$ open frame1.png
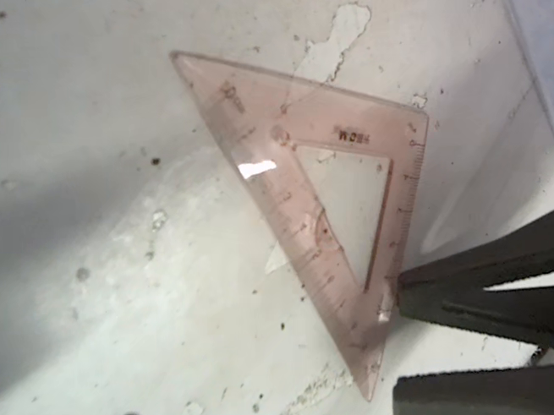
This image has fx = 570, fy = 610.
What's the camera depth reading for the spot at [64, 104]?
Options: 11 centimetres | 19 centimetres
11 centimetres
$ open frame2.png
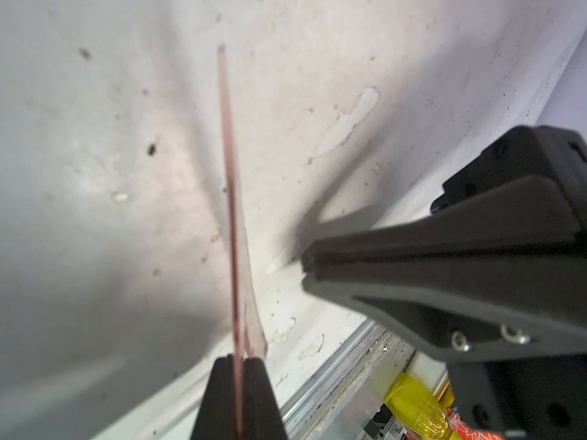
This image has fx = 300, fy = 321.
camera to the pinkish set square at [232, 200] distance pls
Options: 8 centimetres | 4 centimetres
8 centimetres
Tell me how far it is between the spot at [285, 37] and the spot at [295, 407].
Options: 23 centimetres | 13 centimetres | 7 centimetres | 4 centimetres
23 centimetres
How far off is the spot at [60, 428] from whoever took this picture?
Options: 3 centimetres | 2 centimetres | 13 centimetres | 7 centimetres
7 centimetres
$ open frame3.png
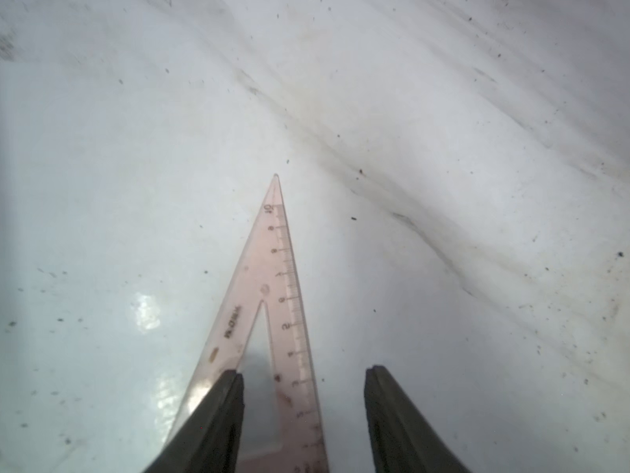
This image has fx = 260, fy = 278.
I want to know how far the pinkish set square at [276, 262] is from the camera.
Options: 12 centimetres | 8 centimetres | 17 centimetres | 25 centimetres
12 centimetres
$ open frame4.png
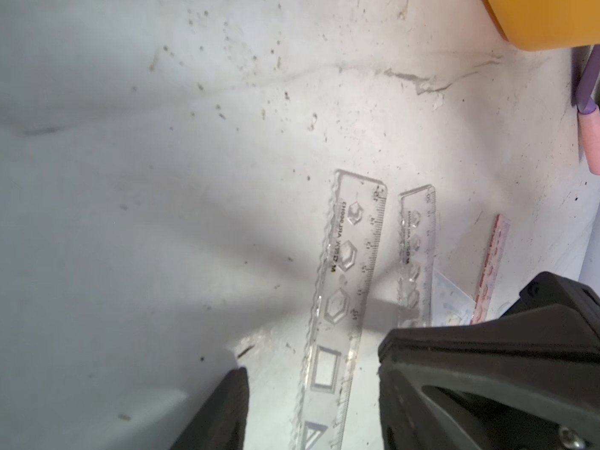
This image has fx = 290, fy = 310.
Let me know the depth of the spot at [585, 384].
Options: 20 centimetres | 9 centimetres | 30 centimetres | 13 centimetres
9 centimetres
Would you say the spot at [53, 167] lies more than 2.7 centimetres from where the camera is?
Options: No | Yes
Yes
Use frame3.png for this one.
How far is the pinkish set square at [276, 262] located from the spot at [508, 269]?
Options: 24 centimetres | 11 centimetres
11 centimetres
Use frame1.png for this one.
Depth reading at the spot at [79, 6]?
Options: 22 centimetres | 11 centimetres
11 centimetres
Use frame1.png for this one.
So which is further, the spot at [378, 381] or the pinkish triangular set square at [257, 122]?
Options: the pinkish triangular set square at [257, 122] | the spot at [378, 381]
the spot at [378, 381]
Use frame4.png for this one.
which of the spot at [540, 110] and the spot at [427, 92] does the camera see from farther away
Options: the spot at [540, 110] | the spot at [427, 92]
the spot at [540, 110]
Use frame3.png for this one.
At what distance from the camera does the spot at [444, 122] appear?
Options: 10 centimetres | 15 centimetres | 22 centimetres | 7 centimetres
15 centimetres
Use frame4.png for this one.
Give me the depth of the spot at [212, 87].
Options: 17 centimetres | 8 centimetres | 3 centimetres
8 centimetres
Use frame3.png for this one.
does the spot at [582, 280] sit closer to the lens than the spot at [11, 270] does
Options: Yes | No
No
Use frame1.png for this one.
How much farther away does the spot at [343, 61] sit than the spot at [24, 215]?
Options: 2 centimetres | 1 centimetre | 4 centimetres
4 centimetres
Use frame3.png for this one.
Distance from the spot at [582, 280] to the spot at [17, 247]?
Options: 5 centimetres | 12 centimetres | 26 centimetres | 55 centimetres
26 centimetres
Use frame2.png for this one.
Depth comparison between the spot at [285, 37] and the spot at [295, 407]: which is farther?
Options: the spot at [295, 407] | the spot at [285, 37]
the spot at [295, 407]
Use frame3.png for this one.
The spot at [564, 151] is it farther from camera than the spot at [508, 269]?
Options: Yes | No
Yes
